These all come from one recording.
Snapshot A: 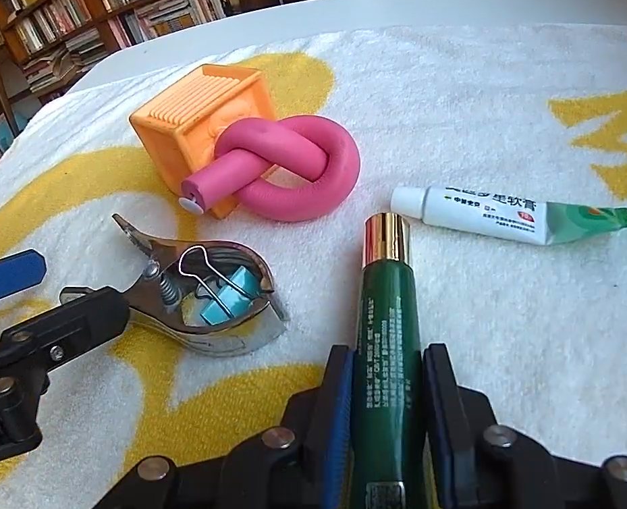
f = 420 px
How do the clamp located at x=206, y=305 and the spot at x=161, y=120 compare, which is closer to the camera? the clamp located at x=206, y=305
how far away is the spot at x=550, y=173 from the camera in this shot 15.6 cm
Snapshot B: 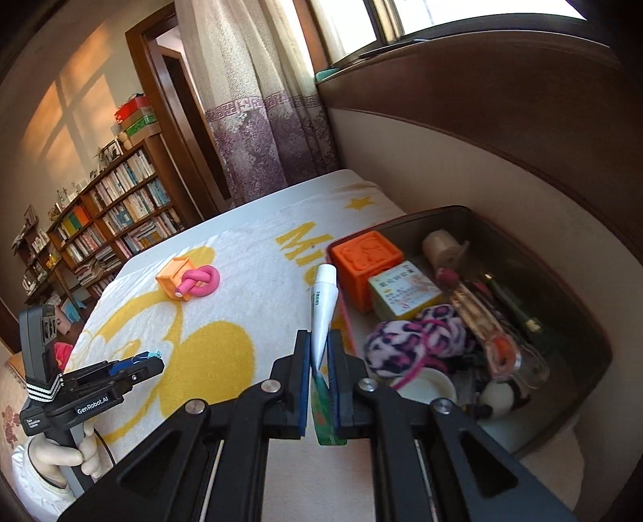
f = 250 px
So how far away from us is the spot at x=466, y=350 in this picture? 14.3 cm
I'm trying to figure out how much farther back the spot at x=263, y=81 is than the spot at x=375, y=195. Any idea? 24.5 cm
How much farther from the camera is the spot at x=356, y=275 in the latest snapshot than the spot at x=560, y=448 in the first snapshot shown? 11.7 cm
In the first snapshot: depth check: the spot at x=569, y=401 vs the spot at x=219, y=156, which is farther the spot at x=219, y=156
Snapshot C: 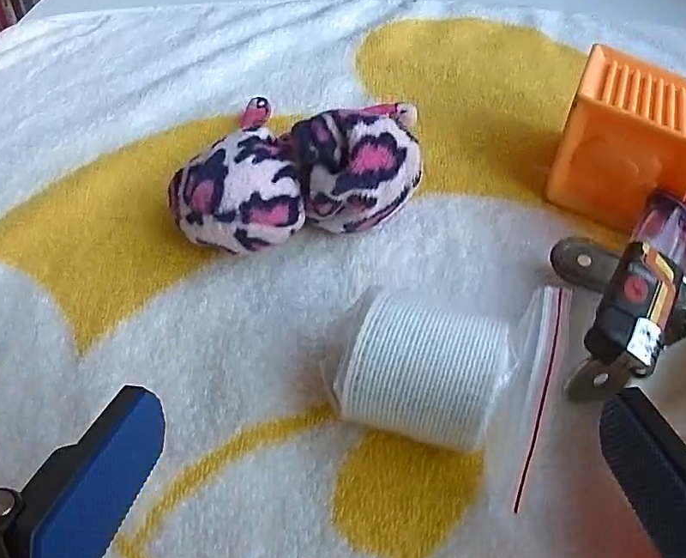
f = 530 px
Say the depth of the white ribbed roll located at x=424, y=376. 12.5 cm
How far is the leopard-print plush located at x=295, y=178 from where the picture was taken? 16.7 cm
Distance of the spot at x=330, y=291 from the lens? 17.8 cm
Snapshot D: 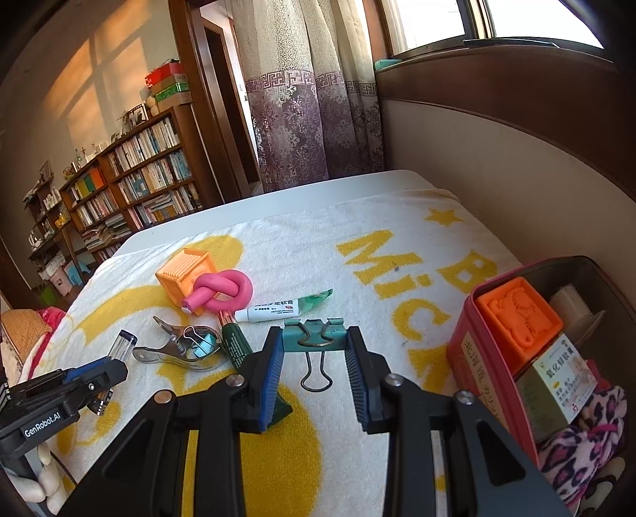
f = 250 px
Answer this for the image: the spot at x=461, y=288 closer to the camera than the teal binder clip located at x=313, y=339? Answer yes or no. no
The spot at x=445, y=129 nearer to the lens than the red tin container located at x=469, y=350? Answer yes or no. no
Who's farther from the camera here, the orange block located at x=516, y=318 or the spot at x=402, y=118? the spot at x=402, y=118
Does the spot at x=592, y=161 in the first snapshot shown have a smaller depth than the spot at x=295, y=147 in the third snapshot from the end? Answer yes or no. yes
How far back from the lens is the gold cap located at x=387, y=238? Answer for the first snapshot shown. 14.3 cm
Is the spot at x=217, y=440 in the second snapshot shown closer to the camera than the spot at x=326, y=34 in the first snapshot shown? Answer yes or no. yes
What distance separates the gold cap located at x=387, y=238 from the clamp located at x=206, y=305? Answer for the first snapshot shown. 6.8 cm
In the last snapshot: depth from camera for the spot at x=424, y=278 22.2 cm
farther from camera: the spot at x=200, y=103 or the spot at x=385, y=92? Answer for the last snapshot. the spot at x=200, y=103
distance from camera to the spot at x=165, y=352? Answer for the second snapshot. 27.0 cm
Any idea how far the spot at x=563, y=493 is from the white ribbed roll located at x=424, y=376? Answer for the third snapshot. 5.8 cm
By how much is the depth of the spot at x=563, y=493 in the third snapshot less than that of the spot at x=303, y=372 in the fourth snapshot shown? 4.0 cm
